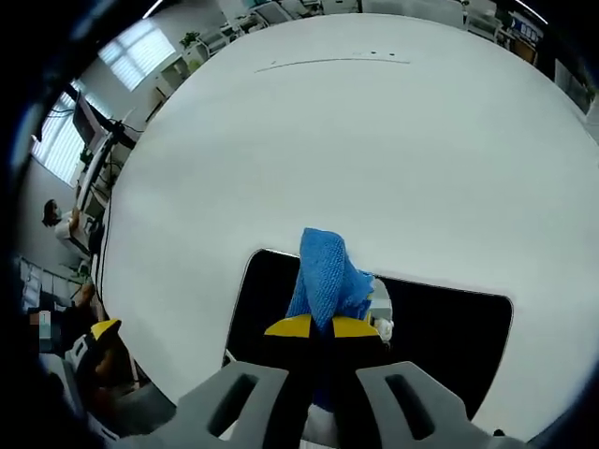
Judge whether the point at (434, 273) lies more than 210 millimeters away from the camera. No
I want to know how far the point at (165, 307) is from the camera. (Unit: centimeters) Roughly 16.9 centimeters.
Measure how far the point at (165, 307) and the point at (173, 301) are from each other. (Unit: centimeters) Close to 2.0 centimeters.
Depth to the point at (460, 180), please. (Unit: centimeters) Maybe 13.8 centimeters.
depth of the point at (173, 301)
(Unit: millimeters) The depth is 169 millimeters.
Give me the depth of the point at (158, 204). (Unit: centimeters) It's 22.8 centimeters away.
